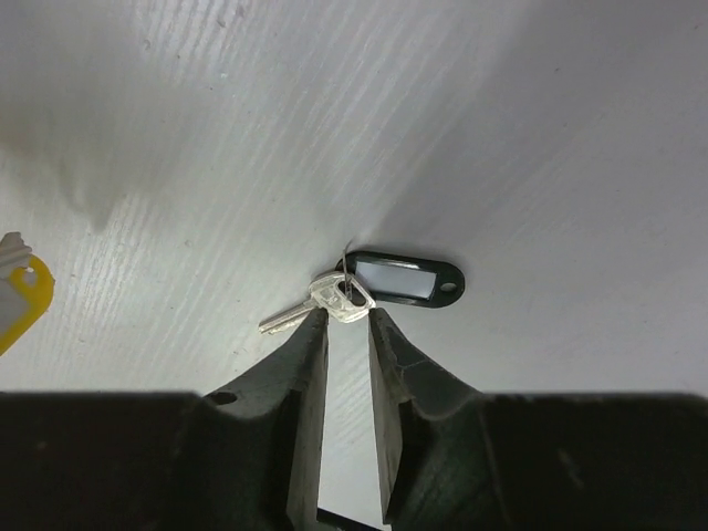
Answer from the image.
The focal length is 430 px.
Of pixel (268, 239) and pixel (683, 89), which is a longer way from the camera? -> Pixel (268, 239).
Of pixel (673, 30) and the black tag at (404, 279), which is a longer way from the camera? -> The black tag at (404, 279).
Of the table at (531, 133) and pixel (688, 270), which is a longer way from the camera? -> Pixel (688, 270).
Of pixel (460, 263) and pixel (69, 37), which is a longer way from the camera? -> Pixel (460, 263).
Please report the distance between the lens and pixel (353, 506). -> 27.6 centimeters.
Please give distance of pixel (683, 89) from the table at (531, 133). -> 4.1 centimeters.
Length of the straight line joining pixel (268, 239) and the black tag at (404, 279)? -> 5.3 centimeters.
